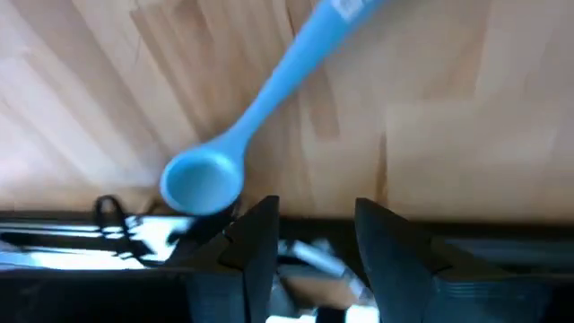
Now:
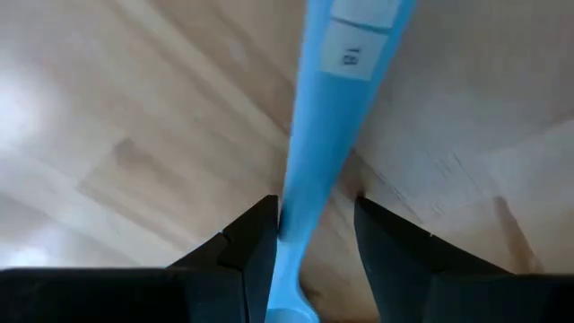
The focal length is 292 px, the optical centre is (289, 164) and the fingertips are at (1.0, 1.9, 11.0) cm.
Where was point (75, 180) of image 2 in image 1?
[136, 6]
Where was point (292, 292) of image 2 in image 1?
[236, 155]
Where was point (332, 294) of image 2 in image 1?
[261, 178]
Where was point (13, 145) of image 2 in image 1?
out of view
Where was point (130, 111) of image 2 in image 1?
out of view
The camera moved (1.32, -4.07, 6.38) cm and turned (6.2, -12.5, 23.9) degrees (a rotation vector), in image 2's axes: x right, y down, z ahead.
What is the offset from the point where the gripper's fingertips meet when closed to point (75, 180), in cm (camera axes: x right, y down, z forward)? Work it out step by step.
Same point in image 1: (136, 6)
Lens distortion: small
Without the rotation = (136, 6) rotated by (-6.2, 12.5, -23.9) degrees = (176, 109)
Disparity in x = 176 - 75 = 101 px
Pixels from centre = 176 - 289 = -113 px
Depth = (focal length * move right - pixels from centre * move ahead) / disparity = (292 * 1.32 - (-113) * 6.38) / 101 = (385.44 - (-720.94)) / 101 = 1106.38 / 101 = 11.0 cm
Right of the camera = (x - centre x) * depth / focal length = (75 - 289) * 11.0 / 292 = -8.1 cm
Down from the camera = (y - centre y) * depth / focal length = (180 - 164) * 11.0 / 292 = 0.6 cm
From the fingertips = (right, down, depth) - fingertips = (-8.1, 0.6, 11.0) - (1.0, 1.9, 11.0) = (-9.1, -1.3, 0.0) cm
Between the fingers? no
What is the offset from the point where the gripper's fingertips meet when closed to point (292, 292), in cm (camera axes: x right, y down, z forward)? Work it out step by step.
Same point in image 1: (236, 155)
Lens distortion: small
Without the rotation = (236, 155) rotated by (-6.2, 12.5, -23.9) degrees = (306, 195)
Disparity in y = 195 - 292 = -97 px
Pixels from centre = 195 - 164 = 31 px
Depth = (focal length * move down - pixels from centre * move ahead) / disparity = (292 * (-4.07) - 31 * 6.38) / (-97) = (-1188.44 - 197.78) / (-97) = -1386.22 / (-97) = 14.3 cm
Right of the camera = (x - centre x) * depth / focal length = (292 - 289) * 14.3 / 292 = 0.1 cm
Down from the camera = (y - centre y) * depth / focal length = (292 - 164) * 14.3 / 292 = 6.3 cm
From the fingertips = (right, down, depth) - fingertips = (0.1, 6.3, 14.3) - (1.0, 1.9, 11.0) = (-0.9, 4.4, 3.3) cm
Between the fingers? no
